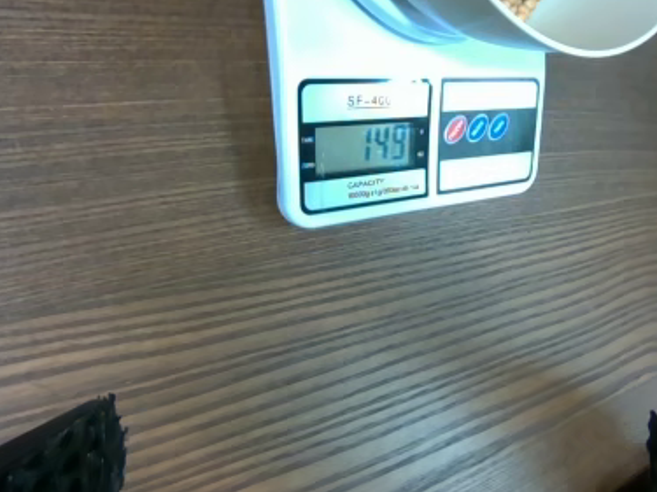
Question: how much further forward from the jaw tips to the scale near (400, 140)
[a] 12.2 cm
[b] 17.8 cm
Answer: b

